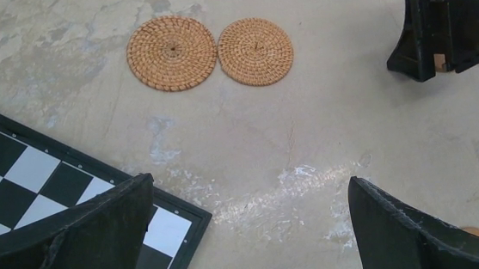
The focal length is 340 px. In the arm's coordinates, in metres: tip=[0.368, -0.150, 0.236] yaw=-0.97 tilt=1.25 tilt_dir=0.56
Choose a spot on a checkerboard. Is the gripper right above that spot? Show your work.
Checkerboard: at (39, 186)
Going straight down, the gripper lands at: (231, 234)
Offset right in the image ≈ -0.185 m
Offset up in the image ≈ 0.037 m
Image right, in the arm's axes = (cos(yaw), sin(yaw)) = (cos(-0.97), sin(-0.97)) = (0.565, -0.825)
Image up, in the arm's axes = (-sin(yaw), cos(yaw)) = (0.825, 0.565)
Move = offset right · image right + offset up · image up = -0.185 · (0.565, -0.825) + 0.037 · (0.825, 0.565) = (-0.074, 0.174) m
New position = tip + move = (0.368, -0.150) + (-0.074, 0.174) = (0.294, 0.024) m
Distance to move = √((-0.074)² + 0.174²) = 0.189 m
Lined up (within 0.02 m)? 0.189 ≥ 0.02, so no
